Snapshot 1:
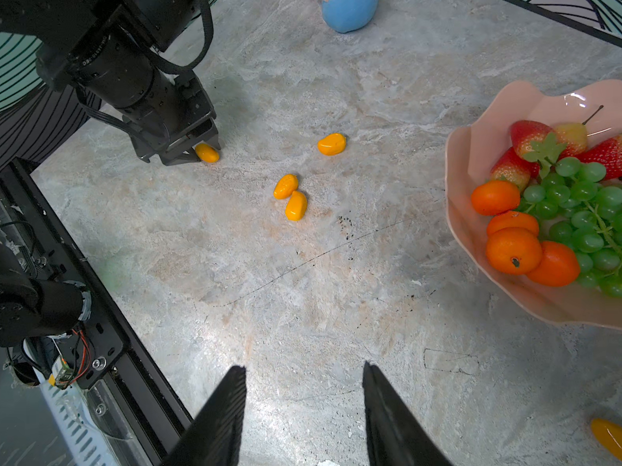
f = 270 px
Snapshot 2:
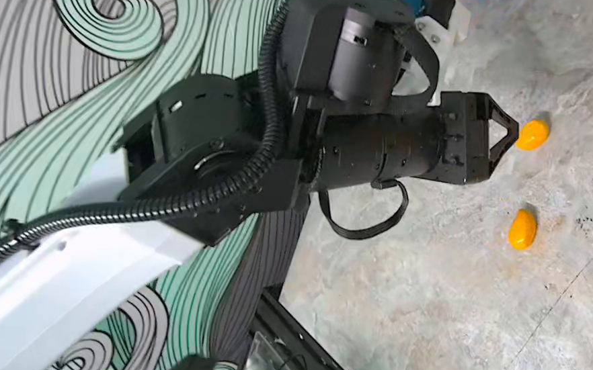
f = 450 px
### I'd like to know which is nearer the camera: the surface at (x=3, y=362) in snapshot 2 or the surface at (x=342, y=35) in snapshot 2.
the surface at (x=342, y=35) in snapshot 2

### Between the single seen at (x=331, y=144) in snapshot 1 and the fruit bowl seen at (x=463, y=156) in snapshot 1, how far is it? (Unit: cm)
15.7 cm

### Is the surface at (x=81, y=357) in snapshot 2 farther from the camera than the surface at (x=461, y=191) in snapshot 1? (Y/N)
Y

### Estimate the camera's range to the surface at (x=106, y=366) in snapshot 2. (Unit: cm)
78.5 cm

